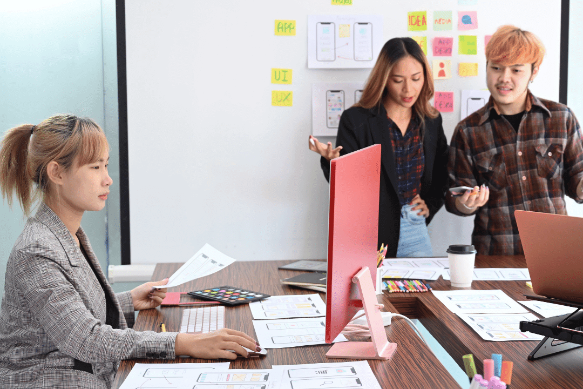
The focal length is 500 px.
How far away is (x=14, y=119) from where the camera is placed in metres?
2.53

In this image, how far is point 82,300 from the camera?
120 centimetres

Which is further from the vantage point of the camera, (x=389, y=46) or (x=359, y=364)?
(x=389, y=46)

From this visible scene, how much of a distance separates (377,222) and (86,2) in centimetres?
209

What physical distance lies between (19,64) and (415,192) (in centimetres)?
208

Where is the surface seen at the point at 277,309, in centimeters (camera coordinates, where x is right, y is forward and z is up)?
(-4, 141, -33)

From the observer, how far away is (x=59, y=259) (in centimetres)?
117

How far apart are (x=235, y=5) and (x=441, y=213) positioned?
5.31 feet

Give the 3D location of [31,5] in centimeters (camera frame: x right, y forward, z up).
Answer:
(-130, 249, 95)

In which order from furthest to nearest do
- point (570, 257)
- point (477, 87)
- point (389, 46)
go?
point (477, 87) > point (389, 46) > point (570, 257)

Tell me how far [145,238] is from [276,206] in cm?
72

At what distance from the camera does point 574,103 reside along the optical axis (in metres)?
3.01

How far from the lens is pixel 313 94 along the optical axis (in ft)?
8.84

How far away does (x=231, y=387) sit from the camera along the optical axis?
0.94 m

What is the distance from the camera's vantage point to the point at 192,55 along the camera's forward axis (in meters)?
2.62

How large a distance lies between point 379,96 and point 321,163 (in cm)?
42

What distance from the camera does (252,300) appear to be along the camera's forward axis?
148 centimetres

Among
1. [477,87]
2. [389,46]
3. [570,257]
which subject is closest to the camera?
[570,257]

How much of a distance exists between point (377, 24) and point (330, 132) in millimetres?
639

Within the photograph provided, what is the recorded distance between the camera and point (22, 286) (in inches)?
44.9

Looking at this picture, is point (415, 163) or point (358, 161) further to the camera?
point (415, 163)

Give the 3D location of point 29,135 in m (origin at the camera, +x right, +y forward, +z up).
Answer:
(-0.70, 1.33, 0.16)
